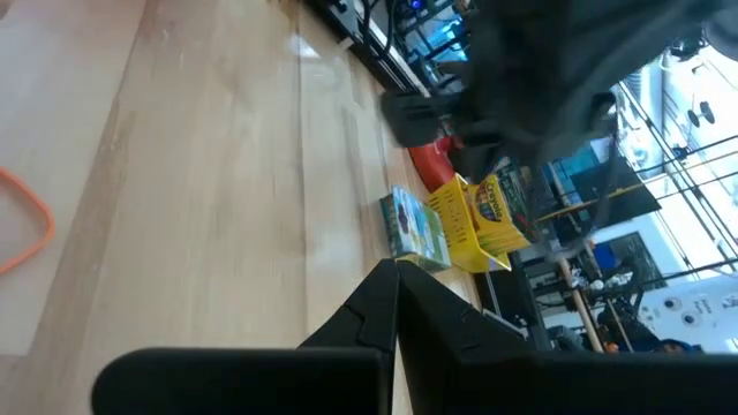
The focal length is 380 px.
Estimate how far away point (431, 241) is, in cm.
41.0
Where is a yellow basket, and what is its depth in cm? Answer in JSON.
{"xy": [473, 258], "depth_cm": 49.0}
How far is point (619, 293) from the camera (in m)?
2.971
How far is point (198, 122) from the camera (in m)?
0.228
